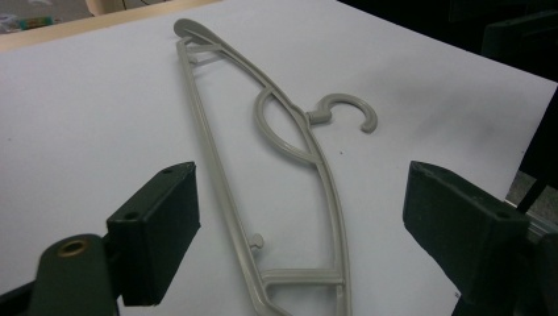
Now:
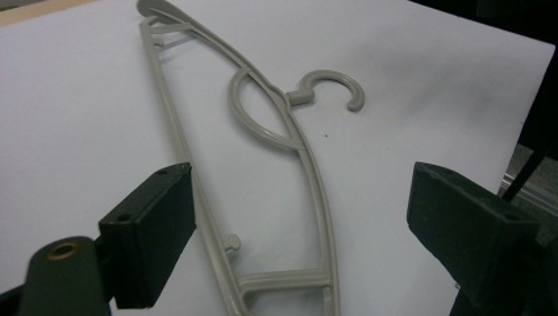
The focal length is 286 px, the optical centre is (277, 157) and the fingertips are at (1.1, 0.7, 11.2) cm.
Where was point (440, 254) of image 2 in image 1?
[435, 254]
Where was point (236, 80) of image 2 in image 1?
[261, 98]
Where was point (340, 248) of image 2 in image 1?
[352, 252]
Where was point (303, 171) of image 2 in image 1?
[320, 183]
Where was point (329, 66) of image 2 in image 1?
[346, 90]
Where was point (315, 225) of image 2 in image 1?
[329, 231]
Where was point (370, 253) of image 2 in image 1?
[379, 259]
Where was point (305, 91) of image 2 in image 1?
[323, 111]
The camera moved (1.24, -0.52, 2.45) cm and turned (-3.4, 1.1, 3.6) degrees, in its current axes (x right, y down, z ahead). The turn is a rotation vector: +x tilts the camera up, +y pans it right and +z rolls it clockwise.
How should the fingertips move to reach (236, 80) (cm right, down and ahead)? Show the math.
In image 1: (261, 98)
Lens distortion: small
With the camera's turn undone = (261, 98) rotated by (3.4, -1.1, -3.6) degrees = (251, 81)
Disparity in x = 251 - 236 = 15 px
Pixels from centre = 251 - 277 = -26 px
Depth = (focal length * move right - pixels from centre * move ahead) / disparity = (286 * 1.24 - (-26) * 2.45) / 15 = (354.64 - (-63.7)) / 15 = 418.34 / 15 = 27.9 cm
Right of the camera = (x - centre x) * depth / focal length = (236 - 277) * 27.9 / 286 = -4.0 cm
Down from the camera = (y - centre y) * depth / focal length = (80 - 157) * 27.9 / 286 = -7.5 cm
Offset = (right, down, depth) - fingertips = (-4.0, -7.5, 27.9) - (1.1, 0.7, 11.2) = (-5.1, -8.2, 16.7) cm
Would the fingertips close on that exact spot? no
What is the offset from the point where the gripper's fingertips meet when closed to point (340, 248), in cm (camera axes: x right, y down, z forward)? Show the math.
In image 1: (352, 252)
Lens distortion: small
With the camera's turn undone = (352, 252) rotated by (3.4, -1.1, -3.6) degrees = (350, 229)
Disparity in y = 229 - 248 = -19 px
Pixels from centre = 229 - 157 = 72 px
Depth = (focal length * move down - pixels from centre * move ahead) / disparity = (286 * (-0.52) - 72 * 2.45) / (-19) = (-148.72 - 176.4) / (-19) = -325.12 / (-19) = 17.1 cm
Right of the camera = (x - centre x) * depth / focal length = (340 - 277) * 17.1 / 286 = 3.8 cm
Down from the camera = (y - centre y) * depth / focal length = (248 - 157) * 17.1 / 286 = 5.4 cm
Offset = (right, down, depth) - fingertips = (3.8, 5.4, 17.1) - (1.1, 0.7, 11.2) = (2.7, 4.7, 5.9) cm
Would the fingertips close on that exact spot? no
